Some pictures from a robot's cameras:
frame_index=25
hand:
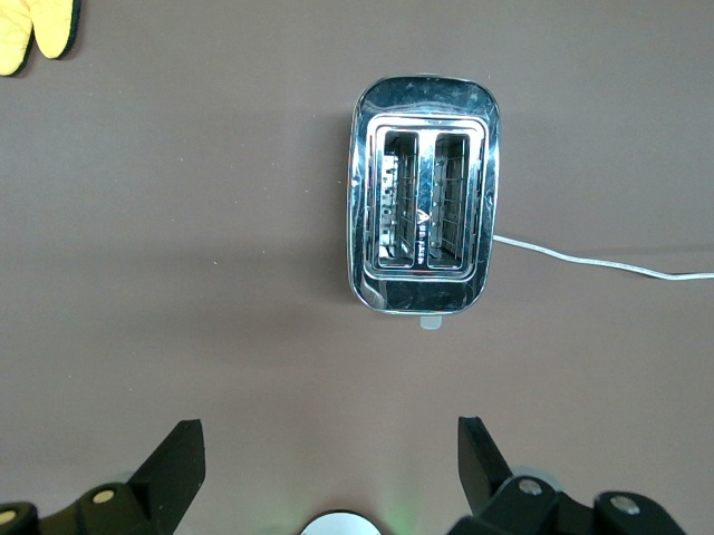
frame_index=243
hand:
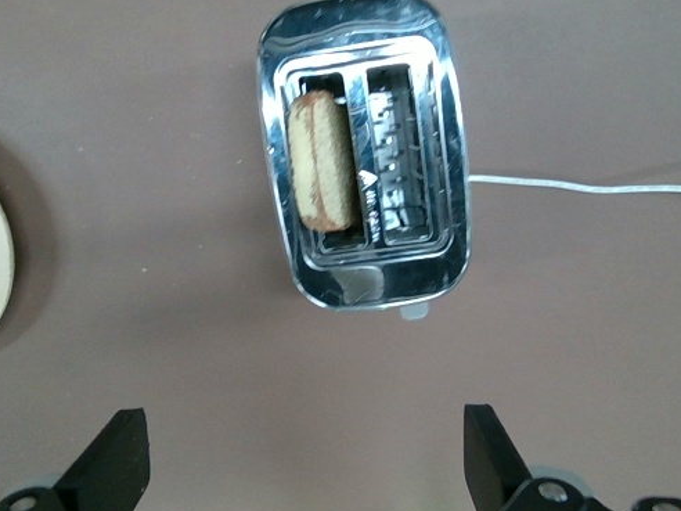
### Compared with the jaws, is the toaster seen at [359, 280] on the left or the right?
Right

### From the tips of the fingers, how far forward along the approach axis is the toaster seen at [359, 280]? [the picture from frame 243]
About 272 mm

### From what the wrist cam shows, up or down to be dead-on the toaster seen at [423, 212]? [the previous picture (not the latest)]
Up

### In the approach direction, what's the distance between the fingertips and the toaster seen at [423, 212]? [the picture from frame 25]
About 298 mm

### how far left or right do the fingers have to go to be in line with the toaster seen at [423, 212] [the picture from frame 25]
Right 80 mm

